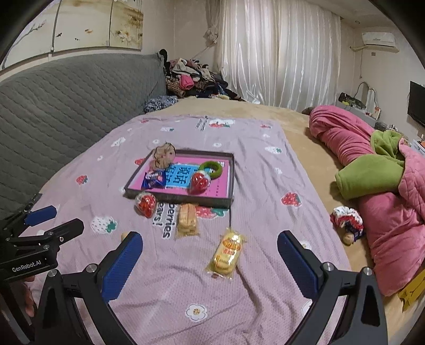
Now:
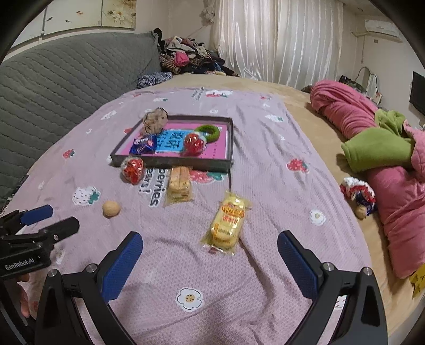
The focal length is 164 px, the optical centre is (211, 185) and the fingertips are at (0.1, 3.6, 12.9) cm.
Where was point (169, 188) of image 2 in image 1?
[179, 223]
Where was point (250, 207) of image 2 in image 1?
[246, 240]
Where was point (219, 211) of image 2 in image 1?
[220, 244]
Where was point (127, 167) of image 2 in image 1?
[141, 202]
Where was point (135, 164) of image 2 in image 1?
[148, 200]
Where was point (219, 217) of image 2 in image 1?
[220, 250]
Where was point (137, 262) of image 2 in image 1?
[155, 284]
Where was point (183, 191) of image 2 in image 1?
[191, 227]
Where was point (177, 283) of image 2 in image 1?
[186, 300]
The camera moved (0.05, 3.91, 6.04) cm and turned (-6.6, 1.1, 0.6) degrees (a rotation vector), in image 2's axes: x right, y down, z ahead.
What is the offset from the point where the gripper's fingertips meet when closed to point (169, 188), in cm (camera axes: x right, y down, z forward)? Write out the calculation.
Same point in image 1: (179, 223)
Lens distortion: too large to triangulate
Depth ~ 28.3 cm
Right of the camera = (x - centre x) * depth / focal length = (169 - 211) * 28.3 / 164 = -7.2 cm
Down from the camera = (y - centre y) * depth / focal length = (188 - 185) * 28.3 / 164 = 0.5 cm
Offset = (right, down, depth) - fingertips = (-7.2, 0.5, 28.3) - (0.1, 3.6, 12.9) = (-7.3, -3.1, 15.4) cm
Between the fingers? no
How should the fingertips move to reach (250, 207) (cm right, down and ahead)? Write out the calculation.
Same point in image 1: (246, 240)
Lens distortion: too large to triangulate
Depth ~ 28.1 cm
Right of the camera ~ 6.9 cm
Down from the camera ~ 3.8 cm
Offset = (right, down, depth) - fingertips = (6.9, 3.8, 28.1) - (0.1, 3.6, 12.9) = (6.8, 0.2, 15.2) cm
Between the fingers? no
